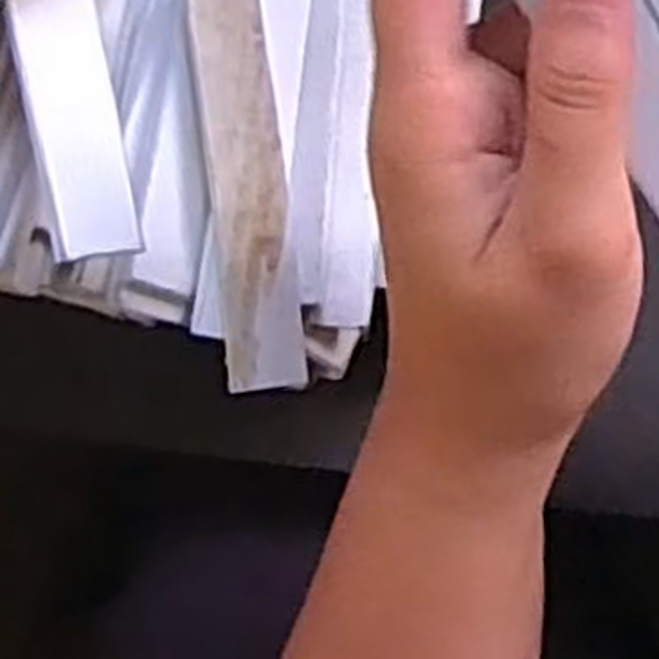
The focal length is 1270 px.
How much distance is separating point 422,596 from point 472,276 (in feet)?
0.269

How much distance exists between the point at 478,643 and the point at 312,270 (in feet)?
0.355

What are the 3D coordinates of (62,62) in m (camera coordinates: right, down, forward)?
(-0.063, -0.064, 0.312)

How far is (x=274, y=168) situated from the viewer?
339 millimetres

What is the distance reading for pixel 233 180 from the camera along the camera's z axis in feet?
1.098

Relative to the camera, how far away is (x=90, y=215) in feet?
1.007

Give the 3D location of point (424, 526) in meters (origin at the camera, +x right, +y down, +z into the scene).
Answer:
(0.021, 0.043, 0.281)

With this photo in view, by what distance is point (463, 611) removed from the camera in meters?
0.294

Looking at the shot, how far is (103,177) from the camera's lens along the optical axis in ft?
1.023

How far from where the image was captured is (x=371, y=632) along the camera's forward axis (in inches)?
11.67

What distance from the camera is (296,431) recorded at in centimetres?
39.8

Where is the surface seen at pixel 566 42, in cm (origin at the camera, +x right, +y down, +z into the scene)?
(4.3, -5.3, 22.9)

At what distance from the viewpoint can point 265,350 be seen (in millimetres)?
340

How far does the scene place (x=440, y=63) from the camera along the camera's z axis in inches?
9.43

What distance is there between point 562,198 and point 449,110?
0.027 meters
